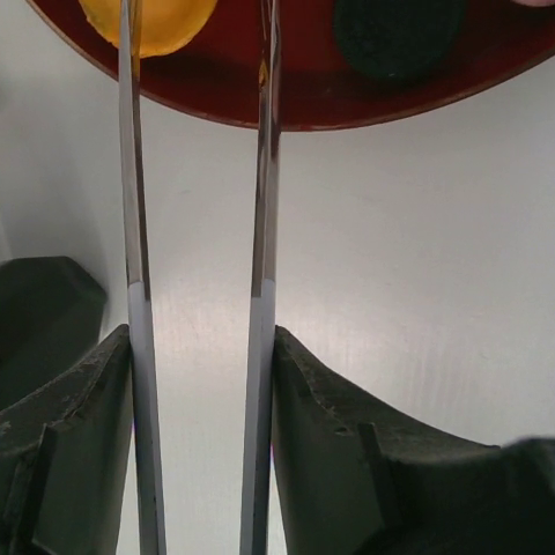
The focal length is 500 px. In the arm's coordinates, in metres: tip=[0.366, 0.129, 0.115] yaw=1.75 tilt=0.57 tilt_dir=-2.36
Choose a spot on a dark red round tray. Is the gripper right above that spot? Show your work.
Dark red round tray: at (202, 80)
Going straight down, the gripper lands at: (279, 225)
Offset right in the image ≈ -0.036 m
Offset up in the image ≈ 0.065 m
Image right, in the arm's axes = (cos(yaw), sin(yaw)) = (cos(1.75), sin(1.75)) = (-0.178, 0.984)
Image up, in the arm's axes = (-sin(yaw), cos(yaw)) = (-0.984, -0.178)
Move = offset right * image right + offset up * image up = -0.036 * (-0.178, 0.984) + 0.065 * (-0.984, -0.178) = (-0.058, -0.047) m
Goal = tip + move = (0.366, 0.129) + (-0.058, -0.047) = (0.308, 0.082) m
Distance to move = sqrt((-0.058)^2 + (-0.047)^2) = 0.075 m
Lined up (within 0.02 m)? 0.075 >= 0.02, so no
